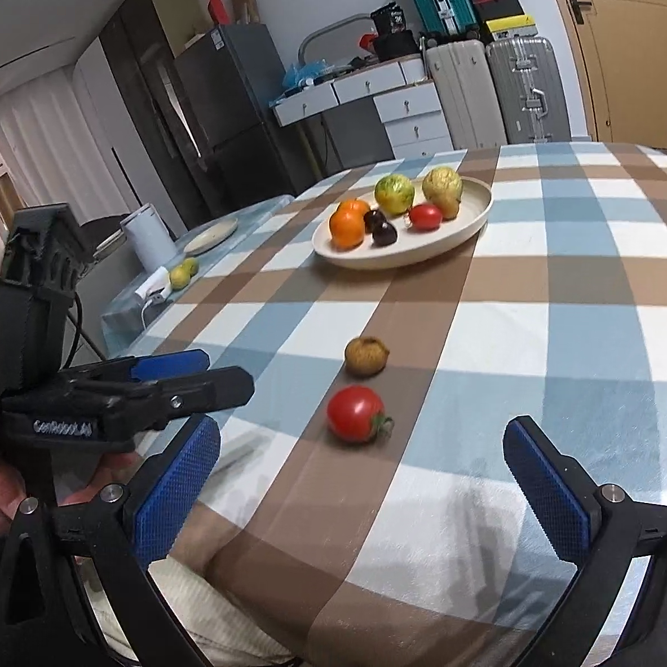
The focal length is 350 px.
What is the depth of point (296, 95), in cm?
177.0
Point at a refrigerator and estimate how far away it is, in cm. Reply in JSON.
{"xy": [231, 73], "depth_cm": 170.3}
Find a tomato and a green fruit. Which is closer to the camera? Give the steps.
Tomato: pixel (356, 416), depth ~ 17.5 cm
Green fruit: pixel (394, 192), depth ~ 38.4 cm
Compare the depths: 17.5 < 38.4
Closer: tomato
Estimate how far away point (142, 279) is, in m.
1.101
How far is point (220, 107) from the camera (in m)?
1.942
